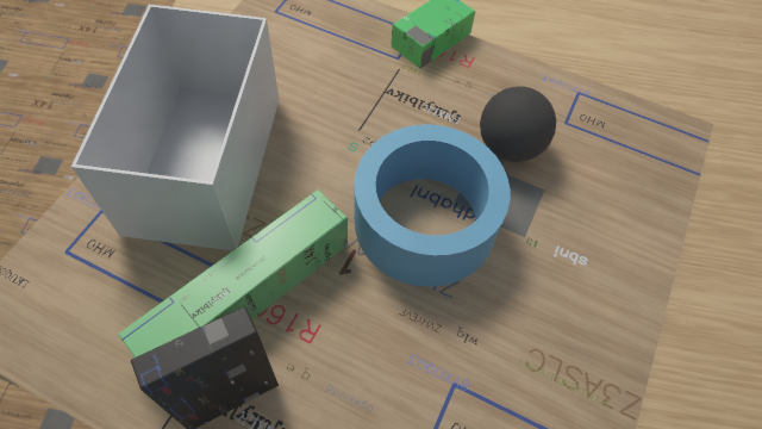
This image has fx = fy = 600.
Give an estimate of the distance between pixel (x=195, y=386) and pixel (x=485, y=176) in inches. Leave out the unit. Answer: 9
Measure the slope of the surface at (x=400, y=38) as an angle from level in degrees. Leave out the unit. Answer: 89
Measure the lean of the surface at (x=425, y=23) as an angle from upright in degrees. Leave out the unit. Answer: 90
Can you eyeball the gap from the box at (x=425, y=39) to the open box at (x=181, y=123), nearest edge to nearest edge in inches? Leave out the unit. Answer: 4
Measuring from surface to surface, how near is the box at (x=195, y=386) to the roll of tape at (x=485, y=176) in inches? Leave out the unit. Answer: 4
